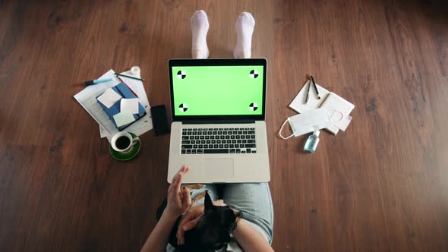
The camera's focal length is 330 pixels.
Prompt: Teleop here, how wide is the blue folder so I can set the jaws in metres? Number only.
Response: 0.16

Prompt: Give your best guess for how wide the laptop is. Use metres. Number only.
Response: 0.34

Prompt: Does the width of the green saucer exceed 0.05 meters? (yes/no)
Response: Yes.

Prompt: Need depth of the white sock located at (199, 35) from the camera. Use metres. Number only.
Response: 1.52

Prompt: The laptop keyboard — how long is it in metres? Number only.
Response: 0.27

